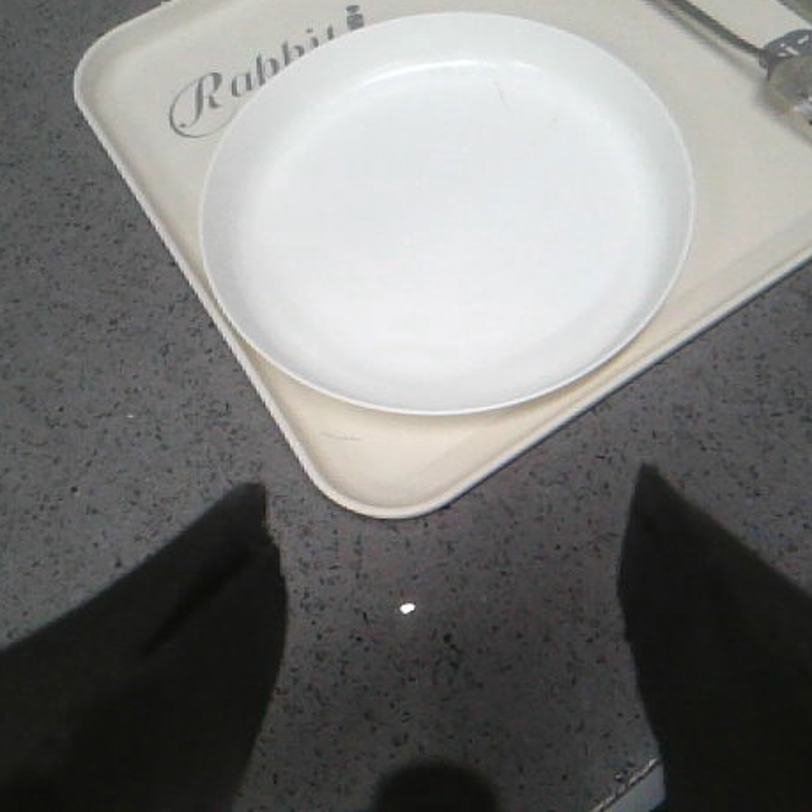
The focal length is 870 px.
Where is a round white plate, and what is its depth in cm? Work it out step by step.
Pixel: (448, 206)
Endpoints: (202, 213), (692, 213)
Size in pixels = 692 - 202 = 490 px
True size: about 18.0 cm
Depth = focal length * true size / size in pixels = 870 * 18.0 / 490 = 32.0 cm
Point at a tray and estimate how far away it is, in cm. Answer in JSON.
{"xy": [165, 78], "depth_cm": 38.4}
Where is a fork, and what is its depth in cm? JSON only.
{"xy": [802, 82], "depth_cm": 34.4}
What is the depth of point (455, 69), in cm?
37.0
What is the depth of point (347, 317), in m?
0.319
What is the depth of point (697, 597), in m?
0.095
